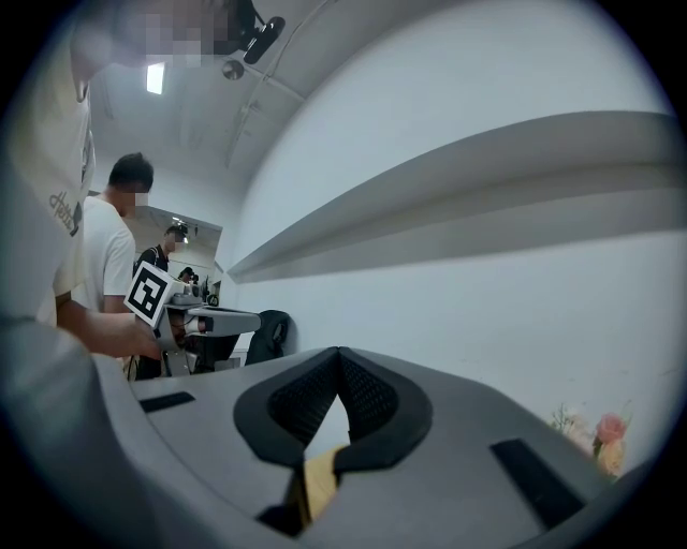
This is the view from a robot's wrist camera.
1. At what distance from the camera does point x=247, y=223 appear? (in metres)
It's about 1.336 m away.
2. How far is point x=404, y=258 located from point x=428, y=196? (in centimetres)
Approximately 17.2 cm.
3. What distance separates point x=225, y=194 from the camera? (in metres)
Looks like 2.064 m.
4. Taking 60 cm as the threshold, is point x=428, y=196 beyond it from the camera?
no
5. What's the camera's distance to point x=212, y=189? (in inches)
75.0 in, roughly.
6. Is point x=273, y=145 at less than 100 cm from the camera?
no
